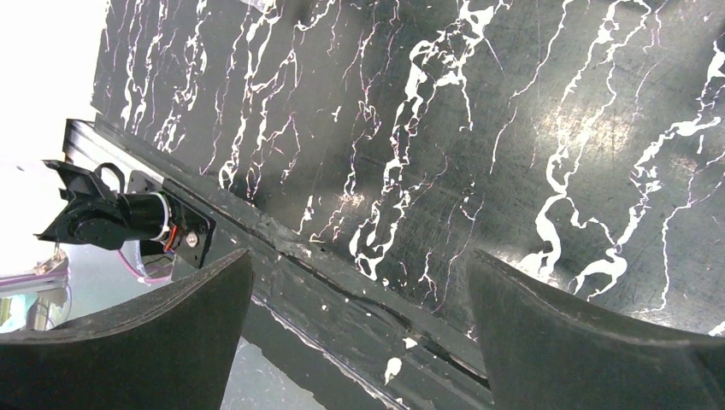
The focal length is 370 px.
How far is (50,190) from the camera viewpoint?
36.7 centimetres

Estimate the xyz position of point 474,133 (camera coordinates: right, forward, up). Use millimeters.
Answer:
(89, 298, 60)

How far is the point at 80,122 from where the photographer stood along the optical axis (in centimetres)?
65.0

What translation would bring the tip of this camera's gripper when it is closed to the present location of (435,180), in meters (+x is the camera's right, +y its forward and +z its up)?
(0.063, 0.166, 0.043)

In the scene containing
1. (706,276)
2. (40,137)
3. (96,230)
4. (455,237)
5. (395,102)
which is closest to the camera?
(706,276)

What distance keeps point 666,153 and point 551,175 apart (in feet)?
0.22

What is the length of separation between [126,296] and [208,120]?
324 millimetres

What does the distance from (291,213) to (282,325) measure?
124 mm

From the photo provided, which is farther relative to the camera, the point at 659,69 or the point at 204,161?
the point at 204,161

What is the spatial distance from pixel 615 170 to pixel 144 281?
0.59 metres

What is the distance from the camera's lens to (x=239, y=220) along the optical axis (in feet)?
1.46

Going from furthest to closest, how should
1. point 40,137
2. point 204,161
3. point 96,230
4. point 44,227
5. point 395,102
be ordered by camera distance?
point 40,137
point 204,161
point 96,230
point 44,227
point 395,102

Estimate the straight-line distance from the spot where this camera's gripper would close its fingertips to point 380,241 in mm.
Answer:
196

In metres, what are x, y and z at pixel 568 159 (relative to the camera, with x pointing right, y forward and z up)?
(0.147, 0.264, 0.035)

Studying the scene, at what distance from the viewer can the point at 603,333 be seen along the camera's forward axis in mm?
66

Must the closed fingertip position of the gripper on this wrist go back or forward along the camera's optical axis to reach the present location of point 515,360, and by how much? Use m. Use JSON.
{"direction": "back", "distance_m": 0.049}

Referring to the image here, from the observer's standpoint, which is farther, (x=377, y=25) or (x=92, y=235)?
(x=92, y=235)

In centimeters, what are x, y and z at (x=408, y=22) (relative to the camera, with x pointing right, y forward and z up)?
(4.0, 32.4, 16.4)

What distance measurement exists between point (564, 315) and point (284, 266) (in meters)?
0.36

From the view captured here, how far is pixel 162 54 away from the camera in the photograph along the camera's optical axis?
0.51 metres

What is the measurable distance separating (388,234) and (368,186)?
0.159 feet

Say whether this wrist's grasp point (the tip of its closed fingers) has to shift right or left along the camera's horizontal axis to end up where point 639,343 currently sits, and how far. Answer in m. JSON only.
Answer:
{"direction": "right", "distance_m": 0.044}

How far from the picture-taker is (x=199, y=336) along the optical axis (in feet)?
0.33

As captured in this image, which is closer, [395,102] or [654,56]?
[654,56]

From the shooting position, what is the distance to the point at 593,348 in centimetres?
6.6

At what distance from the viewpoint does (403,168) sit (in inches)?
12.98

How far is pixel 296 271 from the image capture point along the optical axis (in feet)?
1.31
